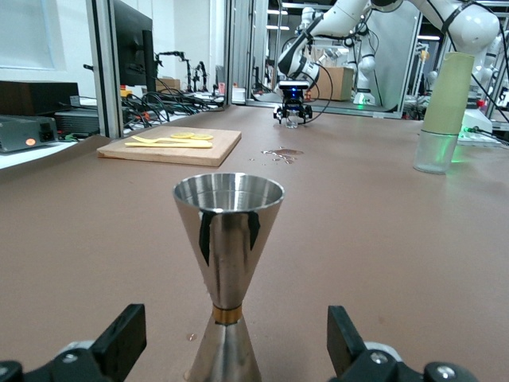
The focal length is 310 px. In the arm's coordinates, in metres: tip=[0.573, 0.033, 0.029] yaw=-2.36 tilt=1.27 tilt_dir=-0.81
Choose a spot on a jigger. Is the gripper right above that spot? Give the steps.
Jigger: at (241, 224)
Spot straight below the gripper: (236, 368)
Error right in the picture ~ 0.002 m
Error up in the picture ~ -0.030 m (measured parallel to the ground, though from here the point appears above the landing spot)
Picture right, in the arm's axes = (cos(yaw), sin(yaw)) = (cos(-2.36), sin(-2.36)) = (-0.710, -0.704)
Picture up, in the arm's axes = (-sin(yaw), cos(yaw)) = (0.704, -0.710)
Move = error right * picture right + error up * picture up = 0.002 * (-0.710, -0.704) + (-0.030) * (0.704, -0.710) = (-0.023, 0.020) m
Target = tip + move = (0.573, 0.033) + (-0.023, 0.020) = (0.550, 0.053) m
Distance to move = sqrt((-0.023)**2 + 0.020**2) = 0.030 m
Lined up (within 0.02 m)? 0.030 >= 0.02, so no
